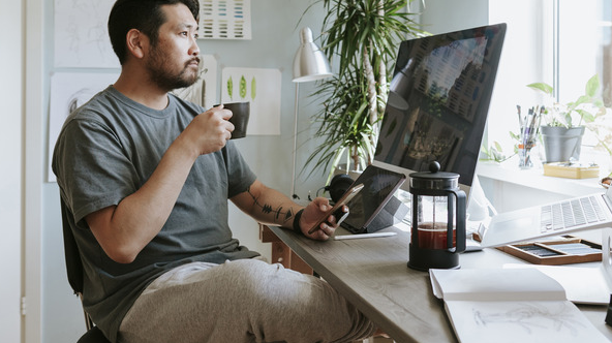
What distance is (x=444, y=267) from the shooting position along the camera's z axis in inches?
47.9

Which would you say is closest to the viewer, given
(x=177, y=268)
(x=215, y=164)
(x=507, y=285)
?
(x=507, y=285)

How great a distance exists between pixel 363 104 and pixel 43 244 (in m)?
1.55

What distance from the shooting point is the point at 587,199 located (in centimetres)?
137

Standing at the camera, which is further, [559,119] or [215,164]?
[559,119]

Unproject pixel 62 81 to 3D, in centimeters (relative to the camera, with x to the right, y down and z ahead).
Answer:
(-107, -40, 288)

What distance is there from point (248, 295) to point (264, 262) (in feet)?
0.39

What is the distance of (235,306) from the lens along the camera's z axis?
1.22 m

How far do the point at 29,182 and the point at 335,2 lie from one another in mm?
1617

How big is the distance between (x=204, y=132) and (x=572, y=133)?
56.5 inches

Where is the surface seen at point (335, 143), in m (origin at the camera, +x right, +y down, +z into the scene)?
(0.14, -0.13, 2.93)

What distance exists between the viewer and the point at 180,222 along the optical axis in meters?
1.62

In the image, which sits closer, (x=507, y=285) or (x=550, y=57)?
(x=507, y=285)

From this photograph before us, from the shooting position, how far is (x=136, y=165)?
1.60m

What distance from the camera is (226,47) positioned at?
3.09 meters

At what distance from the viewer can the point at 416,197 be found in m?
1.24

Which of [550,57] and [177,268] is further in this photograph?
[550,57]

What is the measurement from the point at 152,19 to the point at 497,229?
1.04 m

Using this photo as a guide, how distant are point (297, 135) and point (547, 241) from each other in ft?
5.91

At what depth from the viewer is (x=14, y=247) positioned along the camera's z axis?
2.85 metres

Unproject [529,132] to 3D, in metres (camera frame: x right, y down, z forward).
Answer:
(0.86, -0.15, 2.43)

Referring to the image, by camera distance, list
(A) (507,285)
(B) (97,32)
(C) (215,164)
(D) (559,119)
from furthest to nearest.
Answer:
1. (B) (97,32)
2. (D) (559,119)
3. (C) (215,164)
4. (A) (507,285)

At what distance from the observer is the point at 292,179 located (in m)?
3.21
